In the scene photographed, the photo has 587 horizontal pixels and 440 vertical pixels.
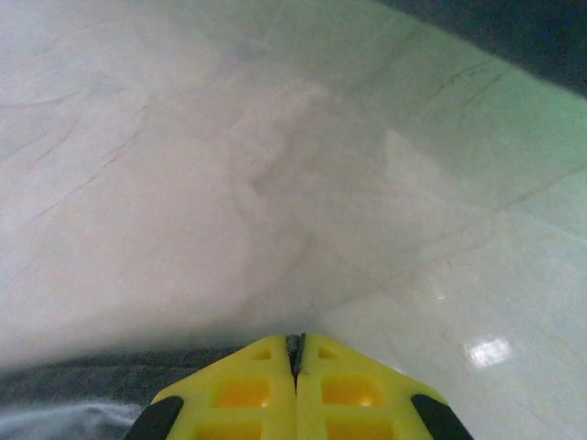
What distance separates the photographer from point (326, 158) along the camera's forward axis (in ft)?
0.327

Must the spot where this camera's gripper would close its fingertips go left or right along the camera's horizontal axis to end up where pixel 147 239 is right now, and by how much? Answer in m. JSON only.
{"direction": "left", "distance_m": 0.045}

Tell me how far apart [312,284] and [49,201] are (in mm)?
85

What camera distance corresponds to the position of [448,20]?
0.294ft

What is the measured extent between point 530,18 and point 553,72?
14 millimetres

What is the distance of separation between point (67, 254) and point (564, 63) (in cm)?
15.0

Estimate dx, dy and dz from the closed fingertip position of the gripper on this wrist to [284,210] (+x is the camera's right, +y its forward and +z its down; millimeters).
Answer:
(-3, 11, -38)

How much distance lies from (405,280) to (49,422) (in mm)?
131

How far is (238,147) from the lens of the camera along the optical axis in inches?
4.00

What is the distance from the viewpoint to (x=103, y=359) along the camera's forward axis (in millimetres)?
121

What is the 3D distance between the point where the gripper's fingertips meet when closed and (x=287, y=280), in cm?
2.3

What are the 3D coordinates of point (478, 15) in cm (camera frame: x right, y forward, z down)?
(4.7, 8.9, -5.1)

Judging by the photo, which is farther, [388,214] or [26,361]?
[26,361]

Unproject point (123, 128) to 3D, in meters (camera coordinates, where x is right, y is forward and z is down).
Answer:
(-0.048, 0.104, -0.027)

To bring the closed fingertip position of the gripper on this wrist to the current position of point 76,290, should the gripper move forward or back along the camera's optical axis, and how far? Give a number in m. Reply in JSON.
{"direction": "forward", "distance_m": 0.024}

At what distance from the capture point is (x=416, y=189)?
0.099m

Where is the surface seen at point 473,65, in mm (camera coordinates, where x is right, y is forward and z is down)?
(47, 91, -40)

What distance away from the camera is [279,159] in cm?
10.1

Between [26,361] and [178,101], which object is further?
[26,361]

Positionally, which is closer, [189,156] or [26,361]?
[189,156]

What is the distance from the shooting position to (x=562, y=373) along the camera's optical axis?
105 mm

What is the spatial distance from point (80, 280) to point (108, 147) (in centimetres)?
4.5

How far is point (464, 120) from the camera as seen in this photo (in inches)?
3.70

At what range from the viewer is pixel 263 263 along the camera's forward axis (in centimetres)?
10.8

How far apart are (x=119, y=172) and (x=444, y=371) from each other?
0.115 meters
